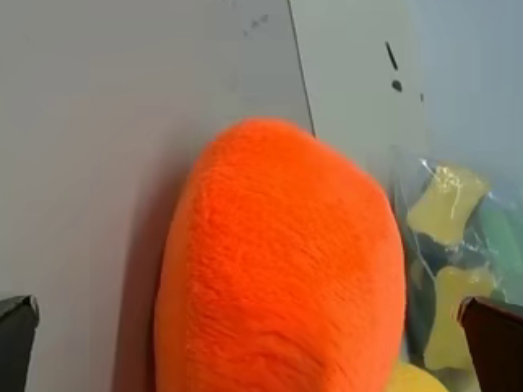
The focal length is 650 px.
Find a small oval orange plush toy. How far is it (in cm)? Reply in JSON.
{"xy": [278, 319], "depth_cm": 12.0}
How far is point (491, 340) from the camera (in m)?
0.10
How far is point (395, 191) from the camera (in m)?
0.39
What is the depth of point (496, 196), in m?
0.41
